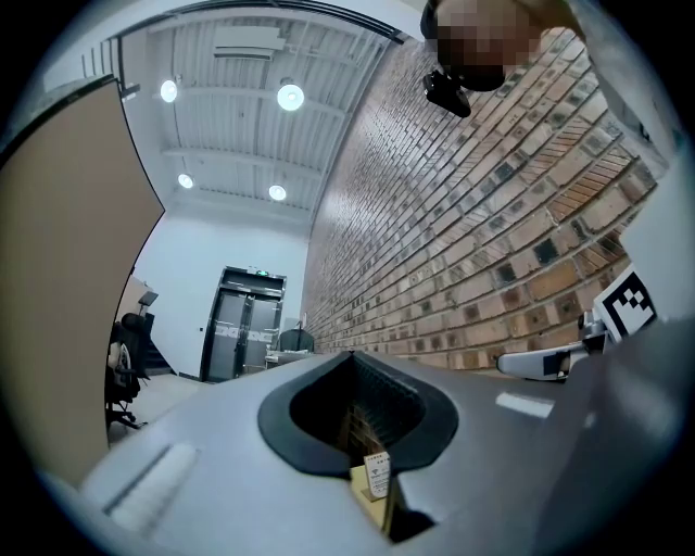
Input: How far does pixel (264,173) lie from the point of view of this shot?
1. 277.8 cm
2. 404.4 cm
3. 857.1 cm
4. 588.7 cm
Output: 2. 404.4 cm
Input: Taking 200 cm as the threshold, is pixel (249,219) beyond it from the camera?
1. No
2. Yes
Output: 2. Yes
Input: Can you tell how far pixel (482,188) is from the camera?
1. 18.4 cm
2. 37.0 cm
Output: 2. 37.0 cm
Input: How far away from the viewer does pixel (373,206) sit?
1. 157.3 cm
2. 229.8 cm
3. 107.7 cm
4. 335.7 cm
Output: 3. 107.7 cm
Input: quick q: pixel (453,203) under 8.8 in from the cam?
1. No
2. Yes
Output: 1. No
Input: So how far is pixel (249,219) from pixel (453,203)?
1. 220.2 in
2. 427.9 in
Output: 1. 220.2 in
